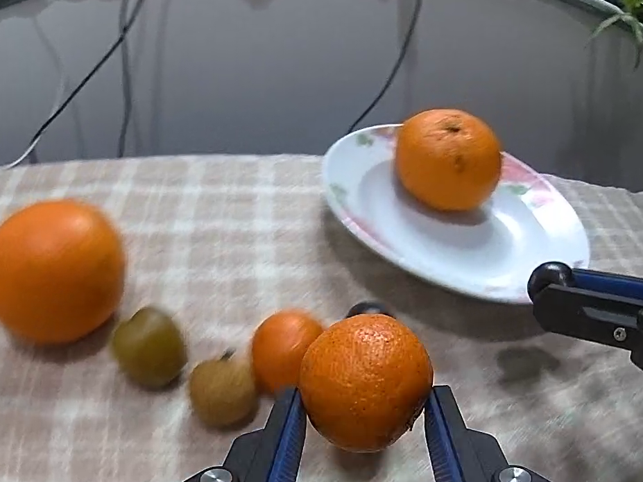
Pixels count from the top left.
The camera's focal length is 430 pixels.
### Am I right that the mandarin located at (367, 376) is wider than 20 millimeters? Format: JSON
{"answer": true}

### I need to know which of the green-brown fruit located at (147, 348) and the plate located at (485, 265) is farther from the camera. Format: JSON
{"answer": "plate"}

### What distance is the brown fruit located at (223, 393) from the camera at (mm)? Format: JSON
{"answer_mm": 150}

